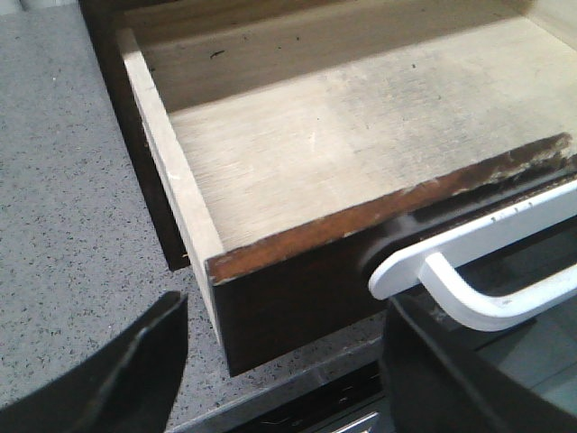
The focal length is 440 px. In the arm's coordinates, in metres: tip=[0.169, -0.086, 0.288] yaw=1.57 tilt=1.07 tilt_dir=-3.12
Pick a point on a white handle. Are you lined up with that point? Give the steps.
White handle: pixel (493, 309)
Going straight down, the gripper lands at: (288, 414)
Gap right in the image ≈ 0.068 m
Gap up in the image ≈ 0.019 m
Image right, in the arm's axes = (cos(yaw), sin(yaw)) = (cos(1.57), sin(1.57)) = (0.001, 1.000)
Image up, in the arm's axes = (-sin(yaw), cos(yaw)) = (-1.000, 0.001)
Move = gap right · image right + gap up · image up = 0.068 · (0.001, 1.000) + 0.019 · (-1.000, 0.001) = (-0.019, 0.068) m
Target = tip + move = (0.169, -0.086) + (-0.019, 0.068) = (0.150, -0.018) m
Distance to move = √((-0.019)² + 0.068²) = 0.071 m
Lined up (within 0.02 m)? 0.071 ≥ 0.02, so no
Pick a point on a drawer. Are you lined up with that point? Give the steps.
Drawer: pixel (297, 289)
Going straight down, the gripper lands at: (288, 414)
Gap right in the image ≈ 0.003 m
Gap up in the image ≈ 0.023 m
Image right, in the arm's axes = (cos(yaw), sin(yaw)) = (cos(1.57), sin(1.57)) = (0.001, 1.000)
Image up, in the arm's axes = (-sin(yaw), cos(yaw)) = (-1.000, 0.001)
Move = gap right · image right + gap up · image up = 0.003 · (0.001, 1.000) + 0.023 · (-1.000, 0.001) = (-0.023, 0.003) m
Target = tip + move = (0.169, -0.086) + (-0.023, 0.003) = (0.146, -0.083) m
Distance to move = √((-0.023)² + 0.003²) = 0.023 m
Lined up (within 0.02 m)? 0.023 ≥ 0.02, so no
